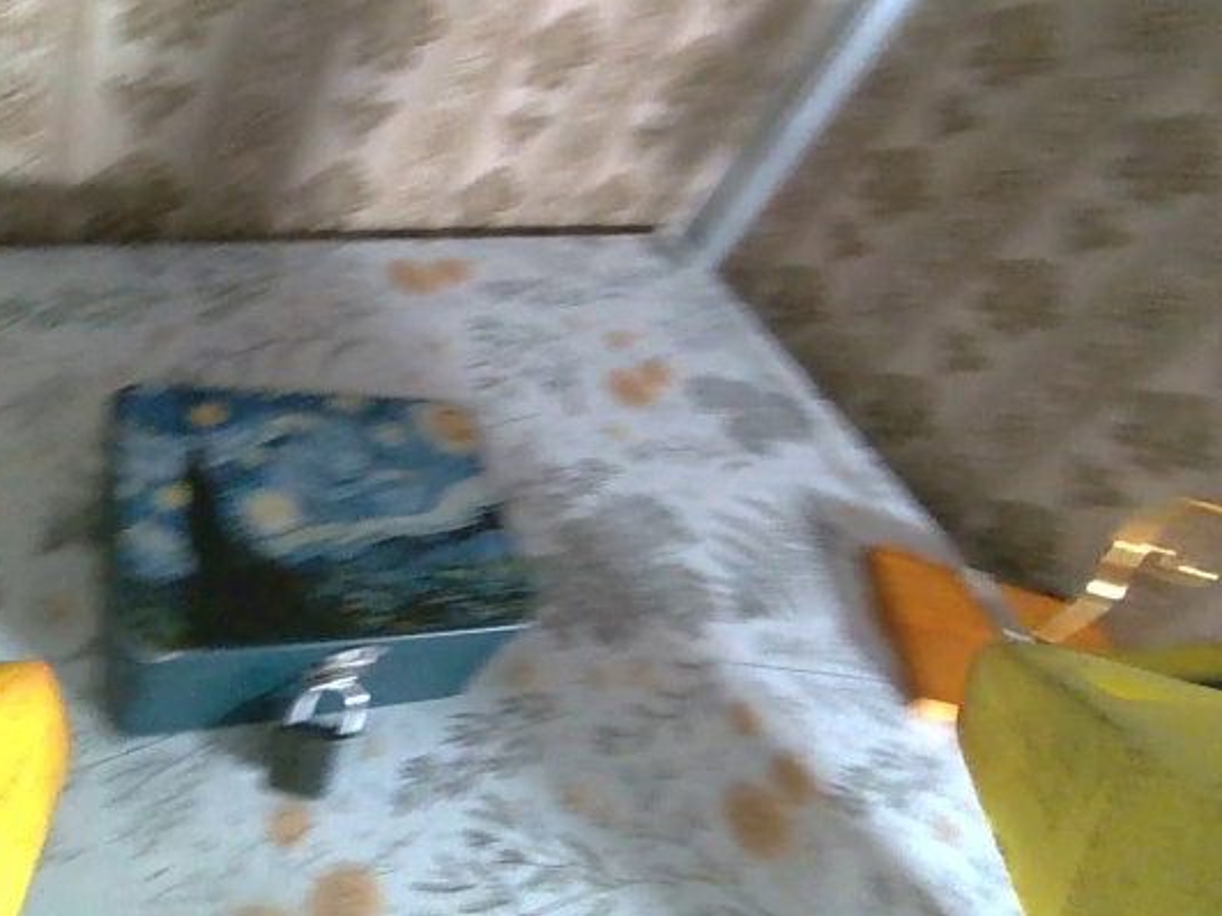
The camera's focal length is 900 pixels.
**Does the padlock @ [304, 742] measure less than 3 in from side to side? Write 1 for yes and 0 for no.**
1

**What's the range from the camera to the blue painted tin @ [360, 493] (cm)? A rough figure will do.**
40 cm

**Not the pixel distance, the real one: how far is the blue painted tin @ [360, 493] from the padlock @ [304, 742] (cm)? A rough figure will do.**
10 cm

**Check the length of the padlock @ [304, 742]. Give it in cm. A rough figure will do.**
7 cm

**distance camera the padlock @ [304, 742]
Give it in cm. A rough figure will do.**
36 cm

